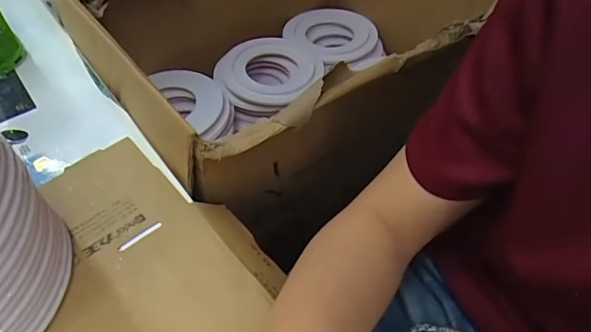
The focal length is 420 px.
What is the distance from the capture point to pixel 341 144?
52.8 centimetres

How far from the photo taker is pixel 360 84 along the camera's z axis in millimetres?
448

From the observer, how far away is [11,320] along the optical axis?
0.910 ft

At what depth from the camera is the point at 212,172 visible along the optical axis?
1.313 feet

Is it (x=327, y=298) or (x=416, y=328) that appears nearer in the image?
(x=327, y=298)

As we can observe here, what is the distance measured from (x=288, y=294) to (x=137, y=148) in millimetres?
237

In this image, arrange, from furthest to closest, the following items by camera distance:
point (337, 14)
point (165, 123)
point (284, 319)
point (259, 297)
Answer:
point (337, 14) > point (165, 123) > point (259, 297) > point (284, 319)

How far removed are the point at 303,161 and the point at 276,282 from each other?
0.16m

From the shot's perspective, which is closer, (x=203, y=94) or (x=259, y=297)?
(x=259, y=297)

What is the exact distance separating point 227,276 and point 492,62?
9.96 inches

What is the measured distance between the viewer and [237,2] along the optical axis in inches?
38.28

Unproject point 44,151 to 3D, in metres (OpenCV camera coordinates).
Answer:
(-0.273, -0.015, 0.436)

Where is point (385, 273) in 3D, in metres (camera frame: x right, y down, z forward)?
(0.071, 0.087, 0.341)

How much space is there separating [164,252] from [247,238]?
0.08 m

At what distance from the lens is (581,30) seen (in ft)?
0.72

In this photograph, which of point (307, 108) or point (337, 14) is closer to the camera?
point (307, 108)

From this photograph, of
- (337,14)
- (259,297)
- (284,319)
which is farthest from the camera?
(337,14)

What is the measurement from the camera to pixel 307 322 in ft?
0.89

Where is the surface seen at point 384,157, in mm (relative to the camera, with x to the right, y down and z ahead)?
(122, -11, 604)

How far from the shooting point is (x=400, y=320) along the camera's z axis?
429 millimetres

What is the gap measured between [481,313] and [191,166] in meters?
0.31

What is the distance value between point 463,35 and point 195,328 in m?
0.43

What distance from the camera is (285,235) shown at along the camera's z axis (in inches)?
23.52
